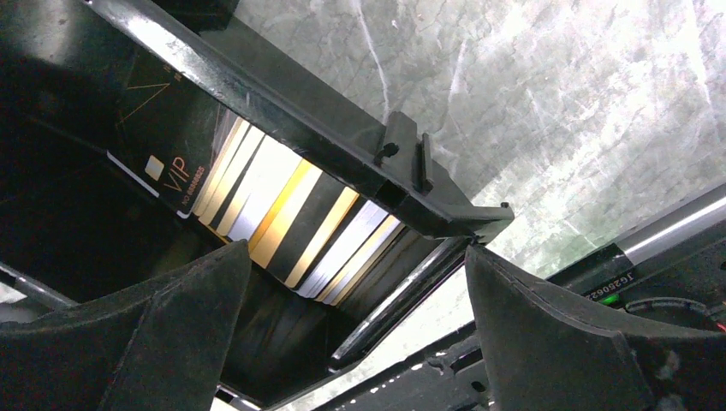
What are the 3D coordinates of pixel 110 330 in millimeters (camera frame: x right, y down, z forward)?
(-50, 24, 70)

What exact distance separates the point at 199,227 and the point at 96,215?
1.76 inches

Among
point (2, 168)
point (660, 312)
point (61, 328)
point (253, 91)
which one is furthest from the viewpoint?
point (660, 312)

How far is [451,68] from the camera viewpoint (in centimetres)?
15.7

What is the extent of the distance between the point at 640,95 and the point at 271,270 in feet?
0.618

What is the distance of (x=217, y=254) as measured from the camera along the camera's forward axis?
12.5 cm

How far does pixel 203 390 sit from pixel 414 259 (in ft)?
0.281

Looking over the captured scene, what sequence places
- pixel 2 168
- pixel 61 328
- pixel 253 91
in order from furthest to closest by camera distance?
pixel 2 168
pixel 253 91
pixel 61 328

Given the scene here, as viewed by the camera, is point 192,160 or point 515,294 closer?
point 515,294

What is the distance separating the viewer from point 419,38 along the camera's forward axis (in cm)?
15.3

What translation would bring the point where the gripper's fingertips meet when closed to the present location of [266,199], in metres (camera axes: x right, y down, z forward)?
(-0.044, -0.021, 0.030)

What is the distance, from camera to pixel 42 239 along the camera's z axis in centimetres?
13.8

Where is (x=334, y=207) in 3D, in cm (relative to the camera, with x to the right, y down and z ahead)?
(-1.6, 0.2, 17.3)

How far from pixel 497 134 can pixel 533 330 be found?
0.102 m

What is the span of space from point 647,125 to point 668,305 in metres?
0.086

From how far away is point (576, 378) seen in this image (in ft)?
0.225

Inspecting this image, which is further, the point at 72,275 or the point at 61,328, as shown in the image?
the point at 72,275

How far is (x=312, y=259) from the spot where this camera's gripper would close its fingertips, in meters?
0.048

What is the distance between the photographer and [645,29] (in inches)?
5.57

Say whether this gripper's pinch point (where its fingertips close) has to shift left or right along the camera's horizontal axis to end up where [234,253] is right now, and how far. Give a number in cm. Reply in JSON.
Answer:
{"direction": "left", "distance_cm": 4.4}

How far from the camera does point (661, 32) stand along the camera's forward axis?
141 mm

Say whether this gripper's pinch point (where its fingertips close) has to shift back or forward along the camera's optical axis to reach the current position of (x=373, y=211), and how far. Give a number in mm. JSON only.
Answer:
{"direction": "forward", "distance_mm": 20}

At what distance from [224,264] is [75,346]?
6.2 centimetres

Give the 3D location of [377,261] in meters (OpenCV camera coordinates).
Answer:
(0.004, 0.028, 0.182)

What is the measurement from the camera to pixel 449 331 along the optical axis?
0.726ft

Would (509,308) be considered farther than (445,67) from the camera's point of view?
No

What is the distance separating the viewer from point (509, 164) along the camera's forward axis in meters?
0.172
